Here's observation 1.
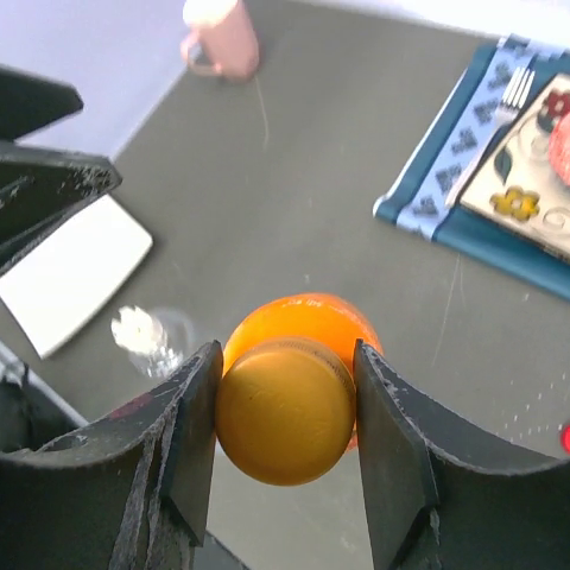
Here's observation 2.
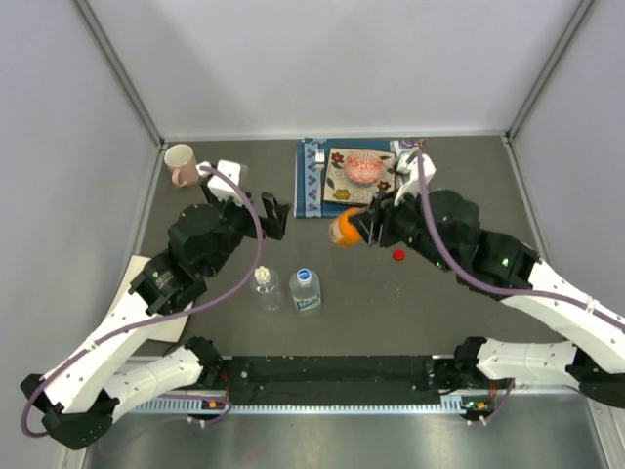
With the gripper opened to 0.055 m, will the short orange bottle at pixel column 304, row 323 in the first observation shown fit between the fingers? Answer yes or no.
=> yes
